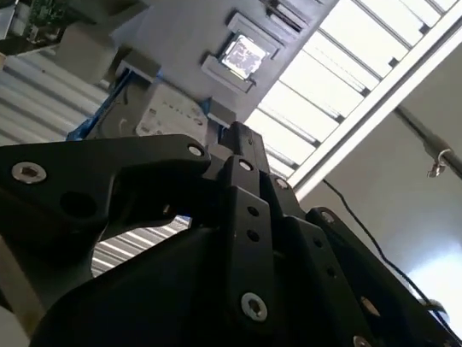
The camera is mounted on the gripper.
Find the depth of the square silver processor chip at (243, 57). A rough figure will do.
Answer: Roughly 33 cm from the viewpoint.
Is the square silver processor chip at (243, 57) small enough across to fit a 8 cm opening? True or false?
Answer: True.
